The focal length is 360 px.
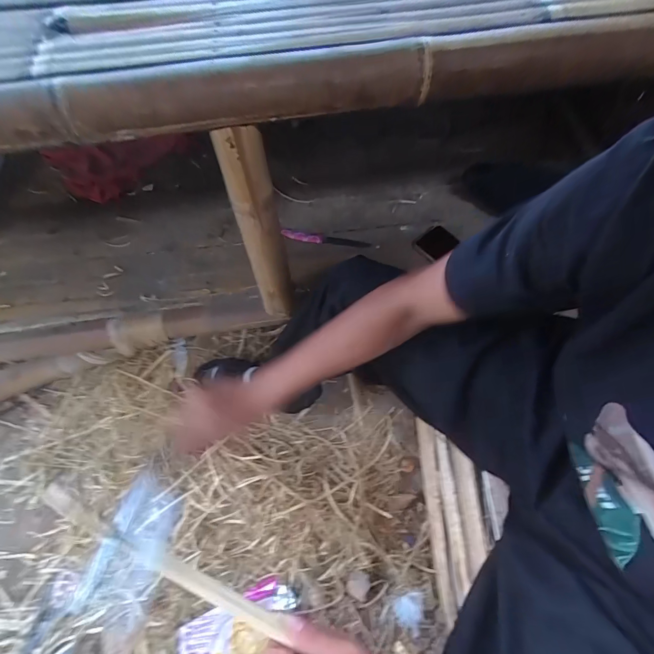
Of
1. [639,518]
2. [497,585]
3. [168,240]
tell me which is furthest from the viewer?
[168,240]

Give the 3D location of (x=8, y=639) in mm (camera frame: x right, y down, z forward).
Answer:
(-595, 584, 663)

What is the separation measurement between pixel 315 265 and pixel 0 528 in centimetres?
87.6

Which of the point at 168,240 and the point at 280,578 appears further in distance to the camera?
the point at 168,240

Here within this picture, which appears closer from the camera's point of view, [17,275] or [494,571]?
[494,571]

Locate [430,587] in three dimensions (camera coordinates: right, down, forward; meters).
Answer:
(0.196, 0.493, 0.673)

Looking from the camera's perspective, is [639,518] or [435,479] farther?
[435,479]

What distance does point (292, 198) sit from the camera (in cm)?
80.7

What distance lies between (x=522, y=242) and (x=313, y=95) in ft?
0.805

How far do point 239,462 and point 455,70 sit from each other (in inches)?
28.06

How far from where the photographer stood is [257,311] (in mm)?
699

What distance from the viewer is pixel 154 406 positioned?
845 mm

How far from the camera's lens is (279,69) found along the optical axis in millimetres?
352

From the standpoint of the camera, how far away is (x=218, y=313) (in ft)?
2.300

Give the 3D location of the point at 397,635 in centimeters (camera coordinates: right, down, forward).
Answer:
(13.3, 57.9, 66.6)

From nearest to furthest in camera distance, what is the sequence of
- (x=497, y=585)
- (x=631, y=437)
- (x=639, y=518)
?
(x=631, y=437) → (x=639, y=518) → (x=497, y=585)

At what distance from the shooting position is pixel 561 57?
36.5 cm

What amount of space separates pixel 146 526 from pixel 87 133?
71.6cm

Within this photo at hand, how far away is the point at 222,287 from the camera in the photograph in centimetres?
70.5

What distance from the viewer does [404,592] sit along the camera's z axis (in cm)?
67.3

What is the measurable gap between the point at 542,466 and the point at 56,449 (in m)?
0.966

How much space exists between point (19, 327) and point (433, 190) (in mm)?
883

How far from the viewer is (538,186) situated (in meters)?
0.762
